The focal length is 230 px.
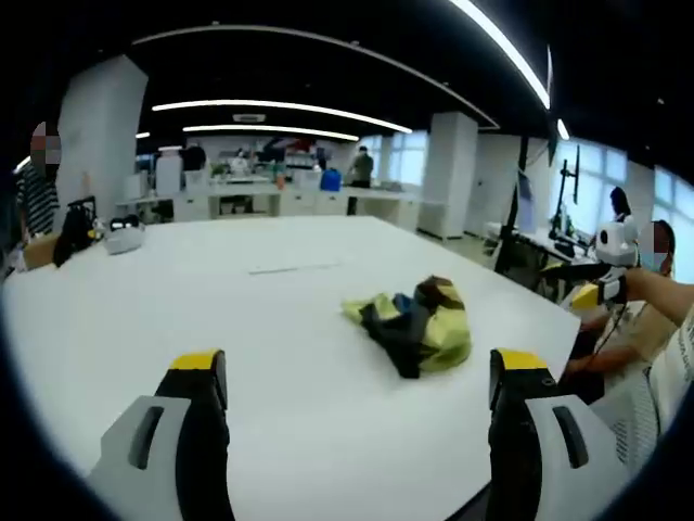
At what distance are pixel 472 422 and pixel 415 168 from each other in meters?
5.495

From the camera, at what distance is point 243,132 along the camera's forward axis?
15.932ft

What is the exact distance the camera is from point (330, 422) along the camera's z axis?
205mm

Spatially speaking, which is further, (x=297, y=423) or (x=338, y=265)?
(x=338, y=265)

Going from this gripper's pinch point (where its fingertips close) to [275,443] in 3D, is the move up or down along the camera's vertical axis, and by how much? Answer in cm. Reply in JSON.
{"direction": "down", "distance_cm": 14.1}

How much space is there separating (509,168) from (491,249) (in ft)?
8.543

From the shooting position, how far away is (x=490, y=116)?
3250 mm

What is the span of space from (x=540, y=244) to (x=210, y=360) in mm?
863

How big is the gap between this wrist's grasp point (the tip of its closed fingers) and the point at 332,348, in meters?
0.221

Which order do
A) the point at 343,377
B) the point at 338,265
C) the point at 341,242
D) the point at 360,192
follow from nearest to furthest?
the point at 343,377
the point at 338,265
the point at 341,242
the point at 360,192

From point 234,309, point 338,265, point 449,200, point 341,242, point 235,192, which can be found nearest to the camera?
point 234,309

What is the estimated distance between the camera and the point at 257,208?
14.257ft

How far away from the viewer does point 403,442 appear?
184 mm

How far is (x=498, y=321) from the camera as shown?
0.422 metres

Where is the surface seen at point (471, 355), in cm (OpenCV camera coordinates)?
(19.2, 16.5, 32.5)

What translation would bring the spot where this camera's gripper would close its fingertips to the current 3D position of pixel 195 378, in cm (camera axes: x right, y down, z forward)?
(-6.2, -0.2, -5.9)

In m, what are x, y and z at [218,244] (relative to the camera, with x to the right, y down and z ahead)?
(-0.460, -0.039, 0.670)

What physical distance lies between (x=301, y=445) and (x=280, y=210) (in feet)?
8.572

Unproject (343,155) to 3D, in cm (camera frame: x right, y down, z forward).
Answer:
(-36.2, -280.4, 598.4)

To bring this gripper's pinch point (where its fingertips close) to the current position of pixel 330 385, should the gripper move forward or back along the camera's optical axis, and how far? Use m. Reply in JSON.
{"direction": "forward", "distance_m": 0.133}

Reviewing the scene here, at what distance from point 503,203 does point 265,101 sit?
531.4cm

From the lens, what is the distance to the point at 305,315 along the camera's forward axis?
0.397 meters

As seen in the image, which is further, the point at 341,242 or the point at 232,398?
the point at 341,242

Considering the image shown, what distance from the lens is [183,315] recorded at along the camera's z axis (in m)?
0.323

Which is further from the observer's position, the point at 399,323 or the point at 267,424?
the point at 399,323

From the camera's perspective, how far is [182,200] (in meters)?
1.824

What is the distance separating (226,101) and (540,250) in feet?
17.641
